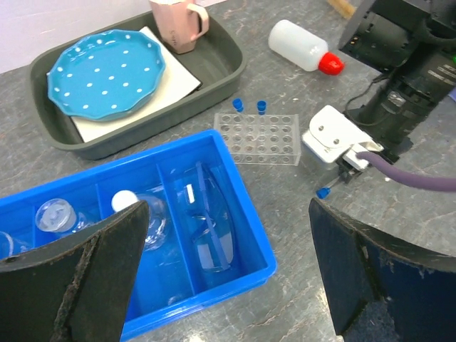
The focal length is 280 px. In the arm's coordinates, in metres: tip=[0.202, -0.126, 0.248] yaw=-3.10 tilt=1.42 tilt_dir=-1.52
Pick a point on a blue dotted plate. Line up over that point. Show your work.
Blue dotted plate: pixel (105, 76)
Spot straight below the gripper: (240, 283)
Error right in the picture ≈ -0.228 m
Error up in the picture ≈ 0.327 m
Picture right, in the arm's axes = (cos(yaw), sin(yaw)) = (cos(-3.10), sin(-3.10)) = (-0.999, -0.042)
Picture up, in the arm's axes = (-sin(yaw), cos(yaw)) = (0.042, -0.999)
Move = error right × picture right + error up × picture up = -0.228 × (-0.999, -0.042) + 0.327 × (0.042, -0.999) = (0.242, -0.317) m
Goal = tip + move = (0.202, -0.126) + (0.242, -0.317) = (0.444, -0.443) m
Length of the move = √(0.242² + (-0.317)²) = 0.399 m
Lined up before moving (within 0.02 m)? 0.399 ≥ 0.02, so no
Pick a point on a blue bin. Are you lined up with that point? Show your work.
Blue bin: pixel (173, 288)
Spot straight below the gripper: (240, 283)
Error right in the picture ≈ -0.086 m
Error up in the picture ≈ -0.005 m
Picture right, in the arm's axes = (cos(yaw), sin(yaw)) = (cos(-3.10), sin(-3.10)) = (-0.999, -0.042)
Picture up, in the arm's axes = (-sin(yaw), cos(yaw)) = (0.042, -0.999)
Move = error right × picture right + error up × picture up = -0.086 × (-0.999, -0.042) + (-0.005) × (0.042, -0.999) = (0.086, 0.009) m
Goal = tip + move = (0.202, -0.126) + (0.086, 0.009) = (0.288, -0.117) m
Length of the move = √(0.086² + 0.009²) = 0.086 m
Lined up (within 0.02 m)? 0.086 ≥ 0.02, so no
